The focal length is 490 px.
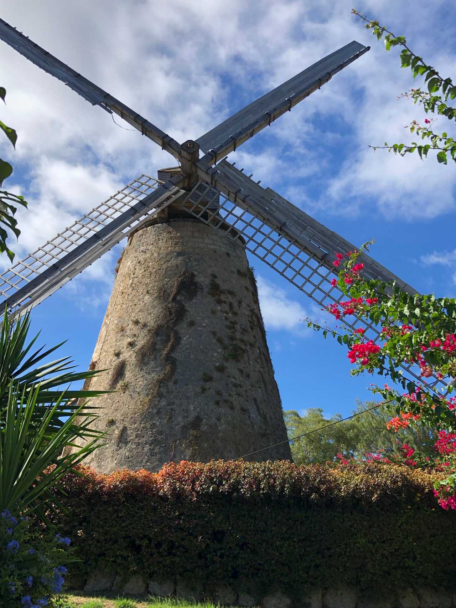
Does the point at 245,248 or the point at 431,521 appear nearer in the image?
the point at 431,521

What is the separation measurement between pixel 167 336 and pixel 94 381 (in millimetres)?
2020

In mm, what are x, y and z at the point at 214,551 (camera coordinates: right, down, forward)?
(-186, 3394, 6693)

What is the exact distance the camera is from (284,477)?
7000mm

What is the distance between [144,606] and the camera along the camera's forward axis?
607 cm

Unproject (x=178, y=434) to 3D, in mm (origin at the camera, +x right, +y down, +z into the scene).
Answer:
(-925, 2444, 9085)

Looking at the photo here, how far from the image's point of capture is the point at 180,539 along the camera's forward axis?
21.9ft

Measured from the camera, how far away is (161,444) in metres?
9.02

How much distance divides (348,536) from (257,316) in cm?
584

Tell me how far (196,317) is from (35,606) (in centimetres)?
761

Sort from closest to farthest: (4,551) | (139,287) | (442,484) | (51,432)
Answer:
(4,551), (51,432), (442,484), (139,287)

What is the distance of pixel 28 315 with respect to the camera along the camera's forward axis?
5.41 metres

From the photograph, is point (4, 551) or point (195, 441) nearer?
point (4, 551)

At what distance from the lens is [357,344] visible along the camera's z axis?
16.7 feet

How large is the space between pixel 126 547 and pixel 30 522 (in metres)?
3.85

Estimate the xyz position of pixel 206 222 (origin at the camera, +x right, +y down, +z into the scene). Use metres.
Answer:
(-0.51, -1.92, 11.49)

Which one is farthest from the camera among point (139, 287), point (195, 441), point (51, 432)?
point (139, 287)

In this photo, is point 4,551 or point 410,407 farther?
point 410,407

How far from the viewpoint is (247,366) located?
10535 millimetres

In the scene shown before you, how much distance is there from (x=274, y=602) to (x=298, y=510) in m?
1.19

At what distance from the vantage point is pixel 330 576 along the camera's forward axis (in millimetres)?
6686

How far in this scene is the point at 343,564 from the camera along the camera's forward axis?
22.1 ft

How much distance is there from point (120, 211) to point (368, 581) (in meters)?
8.48
